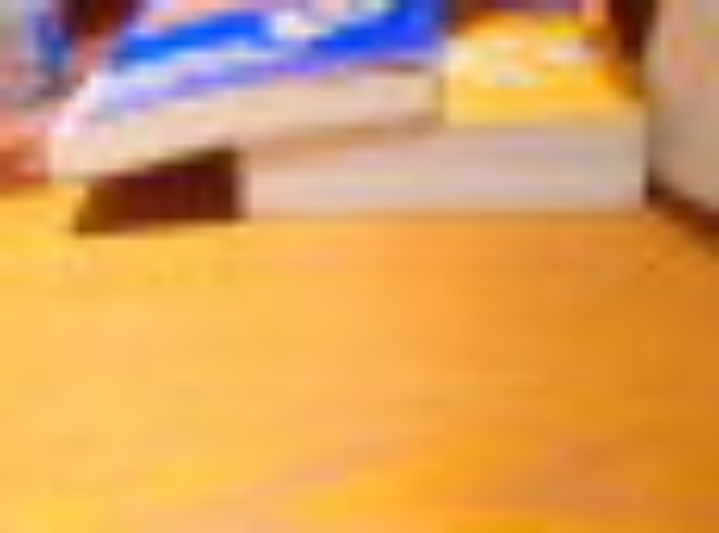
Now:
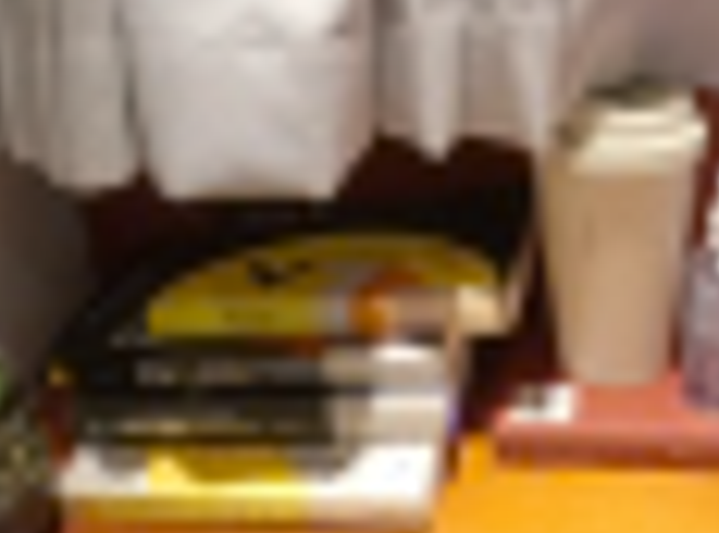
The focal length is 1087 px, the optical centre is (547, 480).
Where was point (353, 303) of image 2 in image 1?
out of view
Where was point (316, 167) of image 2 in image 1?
out of view
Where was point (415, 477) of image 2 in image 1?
out of view
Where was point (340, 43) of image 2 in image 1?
out of view
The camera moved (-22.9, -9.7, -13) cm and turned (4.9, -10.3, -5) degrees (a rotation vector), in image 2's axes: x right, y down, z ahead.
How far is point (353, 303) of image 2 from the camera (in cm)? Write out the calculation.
In image 1: out of view, so can't triangulate
Estimated depth ≈ 56.5 cm
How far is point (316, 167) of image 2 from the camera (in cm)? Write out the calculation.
In image 1: out of view, so can't triangulate
Estimated depth ≈ 43.1 cm
